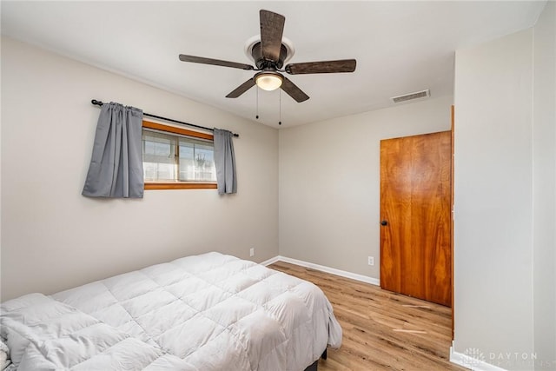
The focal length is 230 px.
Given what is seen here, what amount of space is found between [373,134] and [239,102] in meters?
1.99

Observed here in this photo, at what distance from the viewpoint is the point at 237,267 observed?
7.49 ft

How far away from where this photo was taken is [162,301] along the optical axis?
1.64 meters

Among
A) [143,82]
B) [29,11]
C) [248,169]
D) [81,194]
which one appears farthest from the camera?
[248,169]

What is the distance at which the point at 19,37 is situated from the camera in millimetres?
1796

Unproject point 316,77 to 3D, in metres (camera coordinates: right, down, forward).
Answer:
(0.40, -1.13, 2.42)

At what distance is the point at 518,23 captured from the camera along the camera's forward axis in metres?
1.62

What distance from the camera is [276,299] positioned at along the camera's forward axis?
1693 millimetres

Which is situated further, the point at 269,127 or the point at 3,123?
the point at 269,127

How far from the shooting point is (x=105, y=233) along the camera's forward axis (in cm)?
226

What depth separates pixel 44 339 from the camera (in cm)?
115

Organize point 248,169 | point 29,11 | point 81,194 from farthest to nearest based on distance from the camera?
point 248,169 → point 81,194 → point 29,11

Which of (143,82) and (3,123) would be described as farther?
(143,82)

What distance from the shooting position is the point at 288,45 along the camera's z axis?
1718mm

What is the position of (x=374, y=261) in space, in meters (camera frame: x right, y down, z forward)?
(1.43, 1.13, 3.41)

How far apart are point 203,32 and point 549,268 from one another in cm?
281

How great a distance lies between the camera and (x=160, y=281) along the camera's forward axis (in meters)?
1.98

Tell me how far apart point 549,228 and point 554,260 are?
0.20 metres

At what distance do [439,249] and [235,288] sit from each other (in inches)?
99.1

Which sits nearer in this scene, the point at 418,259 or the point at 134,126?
the point at 134,126

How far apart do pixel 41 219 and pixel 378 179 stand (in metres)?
3.75

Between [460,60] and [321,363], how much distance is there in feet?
9.00

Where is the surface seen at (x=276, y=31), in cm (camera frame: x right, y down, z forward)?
(-1, -84, 127)
